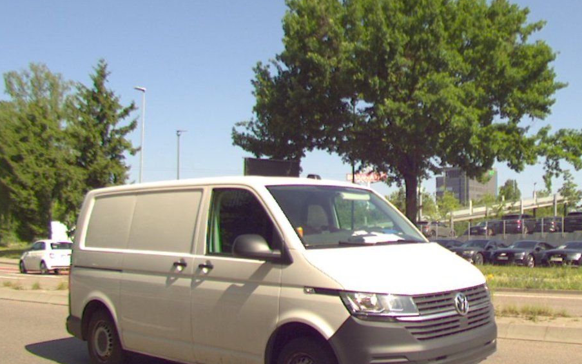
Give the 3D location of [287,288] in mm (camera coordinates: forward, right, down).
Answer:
(5390, -16, 864)

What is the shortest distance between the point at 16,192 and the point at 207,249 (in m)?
50.4

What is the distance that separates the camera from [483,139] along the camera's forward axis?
72.4 feet

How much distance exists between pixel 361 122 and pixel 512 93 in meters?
8.03

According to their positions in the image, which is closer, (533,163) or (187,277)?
(187,277)

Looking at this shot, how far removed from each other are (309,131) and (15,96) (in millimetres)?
40452

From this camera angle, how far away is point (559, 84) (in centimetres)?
2390

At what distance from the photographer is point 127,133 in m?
48.9

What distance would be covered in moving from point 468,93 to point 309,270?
62.7 feet

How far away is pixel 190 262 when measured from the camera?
5.89m

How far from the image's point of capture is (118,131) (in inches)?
1925

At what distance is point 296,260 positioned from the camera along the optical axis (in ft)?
18.5

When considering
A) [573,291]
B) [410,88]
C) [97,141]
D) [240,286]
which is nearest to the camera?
[240,286]

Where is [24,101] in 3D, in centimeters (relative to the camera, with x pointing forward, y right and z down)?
(6020, -2227, -657)

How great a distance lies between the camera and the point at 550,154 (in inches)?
1088

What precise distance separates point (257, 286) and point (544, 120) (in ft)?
81.0

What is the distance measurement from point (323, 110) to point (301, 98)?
5.18 m

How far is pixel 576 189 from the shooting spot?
2078 inches

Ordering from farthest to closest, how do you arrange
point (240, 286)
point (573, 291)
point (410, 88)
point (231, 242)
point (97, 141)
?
point (97, 141) → point (410, 88) → point (573, 291) → point (231, 242) → point (240, 286)

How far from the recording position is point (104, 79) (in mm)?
49291

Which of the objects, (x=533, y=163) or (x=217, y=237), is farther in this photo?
(x=533, y=163)

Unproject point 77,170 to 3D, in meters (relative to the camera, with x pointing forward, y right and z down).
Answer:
(47.69, -14.43, -0.66)
